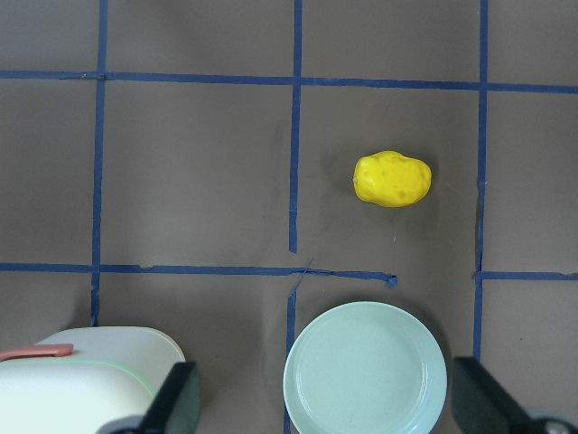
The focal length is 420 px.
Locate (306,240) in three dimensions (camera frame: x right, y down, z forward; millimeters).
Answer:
(15, 31, 507)

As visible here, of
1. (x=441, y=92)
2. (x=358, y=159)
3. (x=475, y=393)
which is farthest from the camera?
(x=441, y=92)

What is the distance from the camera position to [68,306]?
1.645ft

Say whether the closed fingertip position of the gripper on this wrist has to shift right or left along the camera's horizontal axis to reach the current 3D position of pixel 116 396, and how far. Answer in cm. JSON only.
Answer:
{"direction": "left", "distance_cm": 15.7}

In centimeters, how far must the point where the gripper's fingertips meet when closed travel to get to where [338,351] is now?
36.1

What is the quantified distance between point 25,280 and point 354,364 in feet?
1.341

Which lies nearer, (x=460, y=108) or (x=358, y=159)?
(x=358, y=159)

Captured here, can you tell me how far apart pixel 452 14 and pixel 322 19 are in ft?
0.522

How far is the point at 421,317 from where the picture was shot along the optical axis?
512mm

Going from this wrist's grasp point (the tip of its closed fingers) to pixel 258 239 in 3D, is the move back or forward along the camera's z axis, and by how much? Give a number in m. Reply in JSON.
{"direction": "forward", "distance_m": 0.346}

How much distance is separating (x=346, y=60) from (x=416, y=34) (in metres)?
0.091

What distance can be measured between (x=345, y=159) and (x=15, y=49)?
0.416 metres

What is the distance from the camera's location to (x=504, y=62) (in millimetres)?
509

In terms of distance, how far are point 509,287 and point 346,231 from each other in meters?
0.214

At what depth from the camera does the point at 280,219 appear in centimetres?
50.6

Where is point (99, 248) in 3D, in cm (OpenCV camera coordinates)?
(-23.4, 4.1, 50.2)

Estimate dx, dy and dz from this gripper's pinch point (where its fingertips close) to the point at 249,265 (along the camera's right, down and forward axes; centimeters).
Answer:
(-6.5, 0.2, 34.7)

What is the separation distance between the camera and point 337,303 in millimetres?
510

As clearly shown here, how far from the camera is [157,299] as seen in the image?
0.504 metres

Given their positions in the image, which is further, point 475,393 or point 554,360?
point 554,360

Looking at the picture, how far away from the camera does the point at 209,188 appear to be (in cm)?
50.3

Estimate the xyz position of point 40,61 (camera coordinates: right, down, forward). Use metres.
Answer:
(-0.304, -0.183, 0.496)

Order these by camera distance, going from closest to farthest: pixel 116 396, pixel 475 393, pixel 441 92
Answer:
pixel 475 393 < pixel 116 396 < pixel 441 92

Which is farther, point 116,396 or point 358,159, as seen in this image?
point 358,159

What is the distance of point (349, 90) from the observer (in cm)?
50.5

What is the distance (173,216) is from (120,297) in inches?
4.58

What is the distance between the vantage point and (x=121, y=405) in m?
0.341
